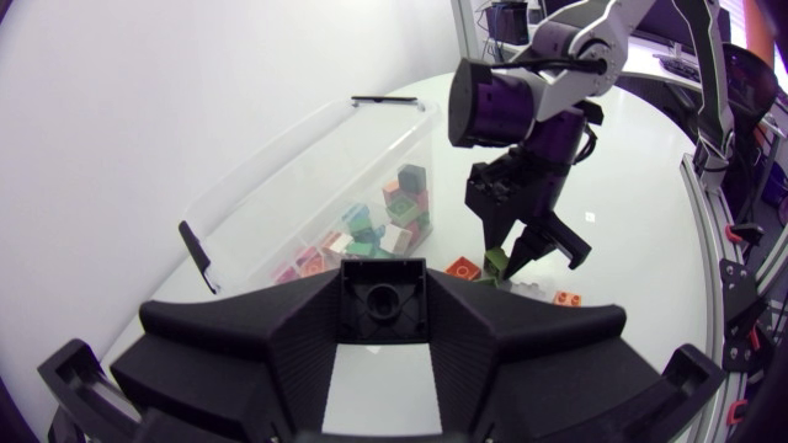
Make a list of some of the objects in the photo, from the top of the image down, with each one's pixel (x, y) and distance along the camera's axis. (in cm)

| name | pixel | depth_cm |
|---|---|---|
| teal toy block | [411, 179] | 30.1 |
| red toy block | [390, 191] | 27.7 |
| green toy block | [403, 211] | 31.1 |
| clear plastic bin | [217, 217] | 29.3 |
| green toy block | [358, 224] | 25.2 |
| white toy block | [395, 240] | 32.2 |
| green toy block | [357, 249] | 26.5 |
| green toy block | [495, 262] | 29.0 |
| red toy block | [317, 265] | 22.3 |
| red toy block | [463, 268] | 30.9 |
| red toy block | [560, 298] | 23.9 |

